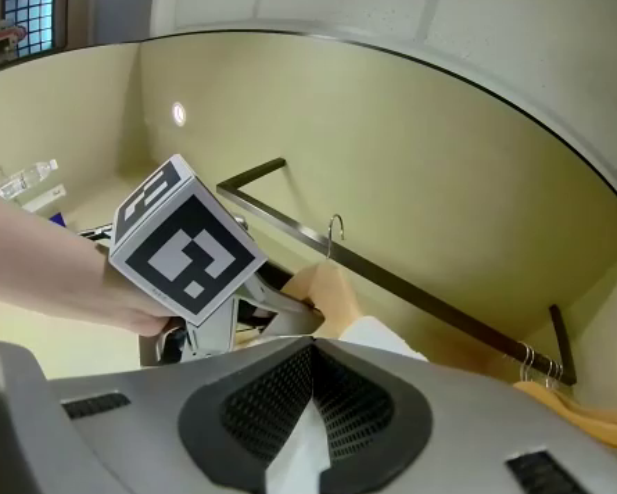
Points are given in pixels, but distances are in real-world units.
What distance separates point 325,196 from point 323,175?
0.052 metres

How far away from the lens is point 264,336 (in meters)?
0.202

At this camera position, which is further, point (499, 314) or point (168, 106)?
point (168, 106)

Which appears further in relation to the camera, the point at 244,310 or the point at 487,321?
the point at 487,321

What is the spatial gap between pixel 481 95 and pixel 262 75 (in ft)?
1.470

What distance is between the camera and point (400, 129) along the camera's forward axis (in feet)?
1.085

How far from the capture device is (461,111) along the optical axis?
0.853 ft

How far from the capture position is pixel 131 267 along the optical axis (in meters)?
0.090

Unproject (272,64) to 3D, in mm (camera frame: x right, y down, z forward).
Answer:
(-83, -400, 366)

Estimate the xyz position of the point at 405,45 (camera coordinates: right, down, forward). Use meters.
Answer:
(0.161, -0.335, 0.241)

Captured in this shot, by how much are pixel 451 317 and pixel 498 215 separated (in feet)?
0.743

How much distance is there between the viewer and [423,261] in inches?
17.95

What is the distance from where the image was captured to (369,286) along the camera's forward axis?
0.581m

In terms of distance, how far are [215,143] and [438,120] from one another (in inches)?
23.97

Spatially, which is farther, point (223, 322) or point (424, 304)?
point (424, 304)

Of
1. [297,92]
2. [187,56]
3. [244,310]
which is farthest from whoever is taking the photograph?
[187,56]

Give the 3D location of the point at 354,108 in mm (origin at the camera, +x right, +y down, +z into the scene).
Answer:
(87, -264, 349)

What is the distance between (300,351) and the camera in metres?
0.099

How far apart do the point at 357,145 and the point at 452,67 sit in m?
0.225

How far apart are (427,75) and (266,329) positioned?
43.7 cm

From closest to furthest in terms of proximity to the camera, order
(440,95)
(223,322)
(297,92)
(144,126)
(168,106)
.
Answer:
(223,322) → (440,95) → (297,92) → (168,106) → (144,126)

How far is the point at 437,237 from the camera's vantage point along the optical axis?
0.408 m

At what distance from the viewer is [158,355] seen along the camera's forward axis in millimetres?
142
